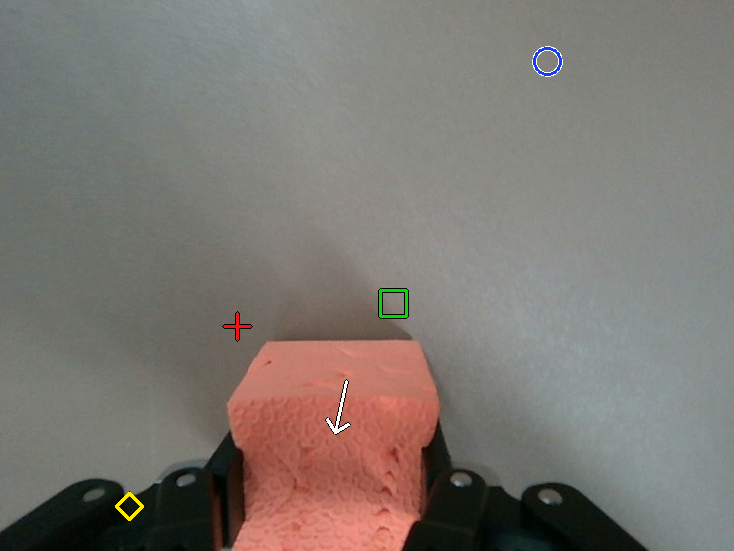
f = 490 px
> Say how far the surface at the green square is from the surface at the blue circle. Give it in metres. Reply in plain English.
The 3D distance between the surface at the green square and the surface at the blue circle comes to 0.108 meters.
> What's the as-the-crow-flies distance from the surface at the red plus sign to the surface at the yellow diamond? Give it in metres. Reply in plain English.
The surface at the red plus sign and the surface at the yellow diamond are 0.085 meters apart.
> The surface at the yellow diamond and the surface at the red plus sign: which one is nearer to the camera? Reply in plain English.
The nearer to the camera, of the surface at the yellow diamond and the surface at the red plus sign, is the surface at the yellow diamond.
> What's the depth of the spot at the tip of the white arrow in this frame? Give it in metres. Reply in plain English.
The spot at the tip of the white arrow lies at roughly 0.130 meters from the camera.
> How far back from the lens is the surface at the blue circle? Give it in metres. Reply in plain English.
Seen from the camera, the surface at the blue circle lies at a depth of 0.181 meters.
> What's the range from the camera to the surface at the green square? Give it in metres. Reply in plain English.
The distance from the camera to the surface at the green square is 0.191 meters.
